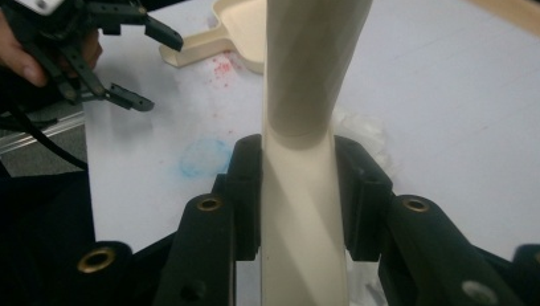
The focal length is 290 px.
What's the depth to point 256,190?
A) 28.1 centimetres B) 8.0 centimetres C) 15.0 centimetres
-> B
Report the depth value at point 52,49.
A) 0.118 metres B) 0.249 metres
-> B
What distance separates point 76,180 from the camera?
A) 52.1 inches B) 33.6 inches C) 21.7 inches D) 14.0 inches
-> D
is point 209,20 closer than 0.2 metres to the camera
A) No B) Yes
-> A
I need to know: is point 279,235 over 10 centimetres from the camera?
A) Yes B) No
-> B
